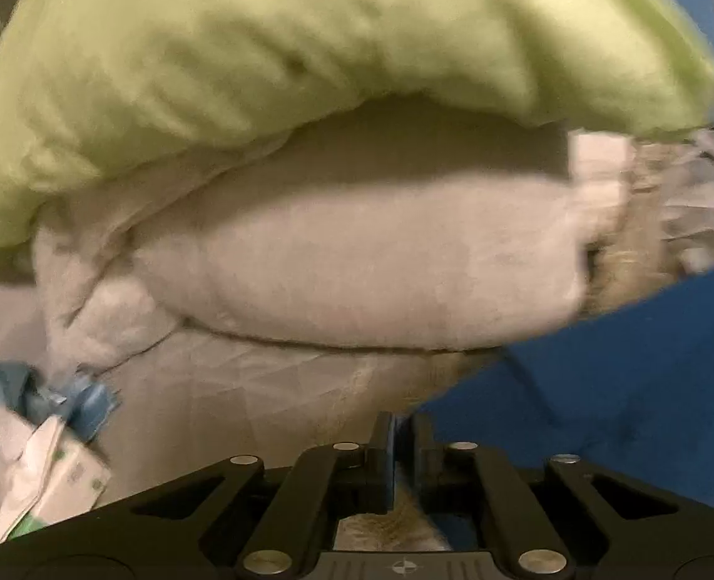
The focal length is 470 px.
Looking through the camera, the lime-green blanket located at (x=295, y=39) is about 14 cm away.
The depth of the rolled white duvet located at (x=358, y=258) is 25 cm.
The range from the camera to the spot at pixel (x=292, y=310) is 29 cm.
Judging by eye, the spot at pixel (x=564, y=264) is 25 cm from the camera.
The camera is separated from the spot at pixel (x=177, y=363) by 42 cm.
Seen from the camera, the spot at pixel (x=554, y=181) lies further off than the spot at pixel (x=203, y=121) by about 5 cm.
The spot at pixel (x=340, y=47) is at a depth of 14 cm.
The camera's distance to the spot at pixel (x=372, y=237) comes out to 25 cm.
